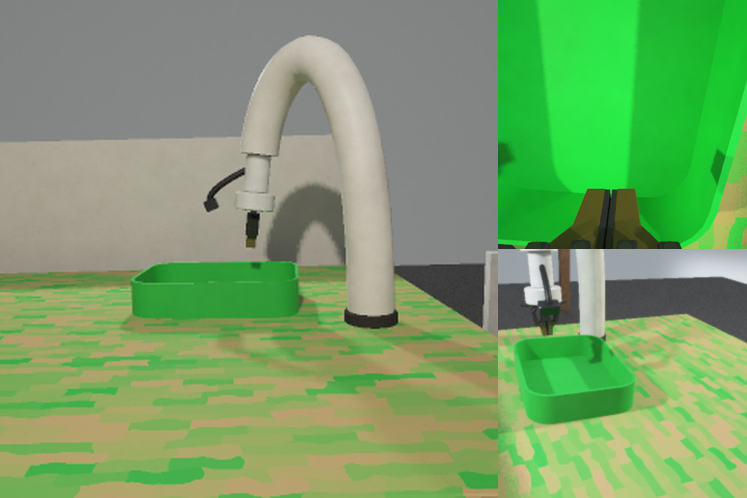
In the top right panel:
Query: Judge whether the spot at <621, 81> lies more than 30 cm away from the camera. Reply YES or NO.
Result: NO
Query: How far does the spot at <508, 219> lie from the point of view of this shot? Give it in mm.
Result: 198 mm
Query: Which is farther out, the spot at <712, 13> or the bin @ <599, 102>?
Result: the bin @ <599, 102>
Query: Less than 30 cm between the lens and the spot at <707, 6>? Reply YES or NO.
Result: YES
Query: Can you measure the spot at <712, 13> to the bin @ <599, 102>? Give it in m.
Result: 0.120 m
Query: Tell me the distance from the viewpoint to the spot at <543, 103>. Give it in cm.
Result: 19.3 cm
